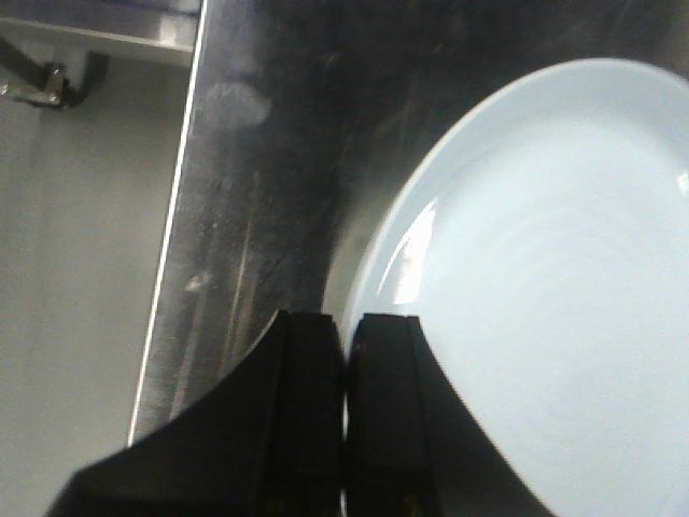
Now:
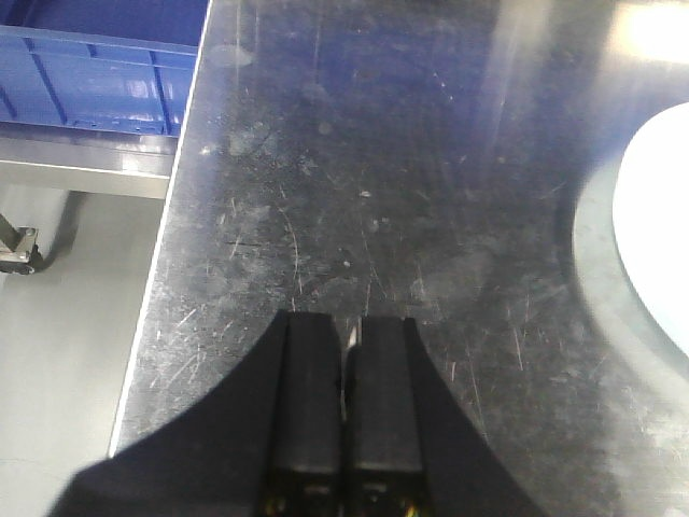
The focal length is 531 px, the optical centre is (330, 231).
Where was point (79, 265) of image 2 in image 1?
[113, 103]
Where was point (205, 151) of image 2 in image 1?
[205, 281]
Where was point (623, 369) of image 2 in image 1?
out of view
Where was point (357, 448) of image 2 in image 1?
on the gripper
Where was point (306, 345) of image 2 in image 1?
on the gripper
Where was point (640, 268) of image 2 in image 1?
out of view
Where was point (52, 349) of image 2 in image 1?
[95, 192]
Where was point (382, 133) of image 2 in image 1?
hidden
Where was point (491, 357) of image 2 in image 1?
out of view
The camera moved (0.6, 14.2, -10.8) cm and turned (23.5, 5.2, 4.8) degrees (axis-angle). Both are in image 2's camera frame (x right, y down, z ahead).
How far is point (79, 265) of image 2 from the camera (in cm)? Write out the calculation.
Same point in image 1: (113, 103)
Lens distortion: small
Corrected for the turn = (113, 103) rotated by (-23.5, -5.2, -4.8) degrees = (55, 345)
Shift in y = 345 - 265 = 80 px
Pixels from centre = 345 - 231 = 114 px
Depth = (focal length * move down - pixels from centre * move ahead) / shift = (531 * 14.2 - 114 * (-10.8)) / 80 = (7540.2 - (-1231.2)) / 80 = 8771.4 / 80 = 109.6 cm
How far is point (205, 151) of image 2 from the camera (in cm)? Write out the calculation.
Same point in image 1: (205, 281)
Lens distortion: small
Corrected for the turn = (205, 281) rotated by (-23.5, -5.2, -4.8) degrees = (146, 544)
Shift in y = 544 - 151 = 393 px
Pixels from centre = 544 - 231 = 313 px
Depth = (focal length * move down - pixels from centre * move ahead) / shift = (531 * 14.2 - 313 * (-10.8)) / 393 = (7540.2 - (-3380.4)) / 393 = 10920.6 / 393 = 27.8 cm
